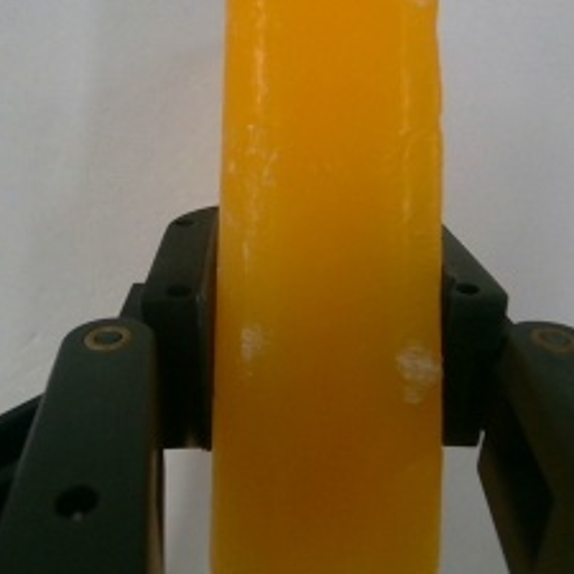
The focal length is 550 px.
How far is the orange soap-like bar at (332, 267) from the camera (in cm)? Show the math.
True span ~ 3.4 cm
Edge pixels: (218, 267), (440, 267)
Span in pixels = 440 - 218 = 222 px
Depth = focal length * true span / span in pixels = 550 * 3.4 / 222 = 8.4 cm
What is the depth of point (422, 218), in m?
0.084
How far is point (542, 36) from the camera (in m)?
0.140
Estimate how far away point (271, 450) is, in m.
0.080
